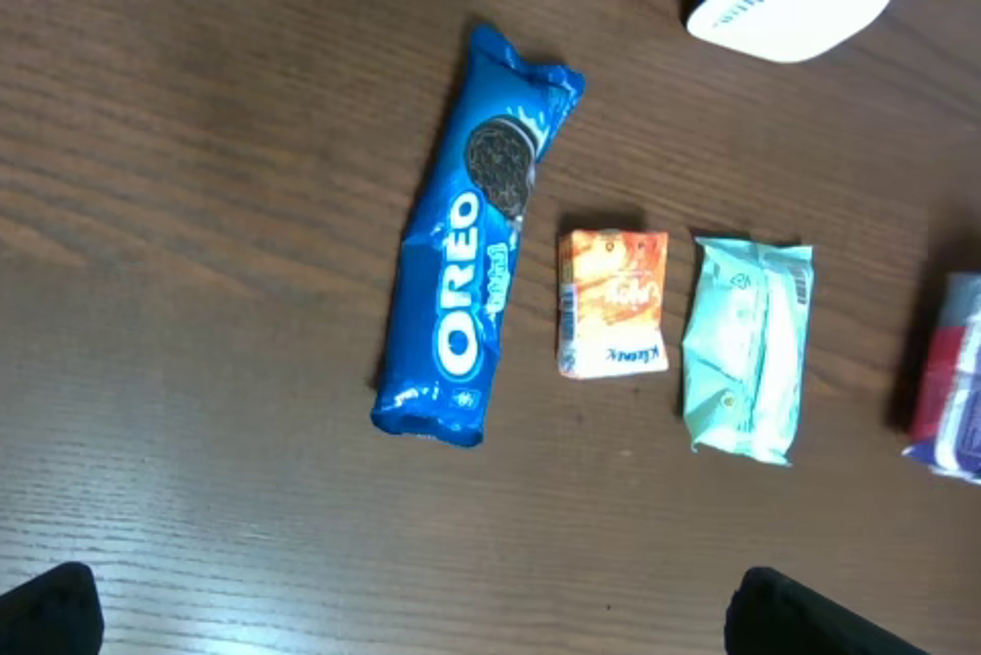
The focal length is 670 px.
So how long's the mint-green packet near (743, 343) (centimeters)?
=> Approximately 11.6 cm.
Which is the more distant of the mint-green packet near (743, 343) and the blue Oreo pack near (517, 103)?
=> The mint-green packet.
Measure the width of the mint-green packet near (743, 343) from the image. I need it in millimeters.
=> Approximately 65 mm.
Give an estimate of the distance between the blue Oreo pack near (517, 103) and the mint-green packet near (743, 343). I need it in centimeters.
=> Approximately 18.0 cm.
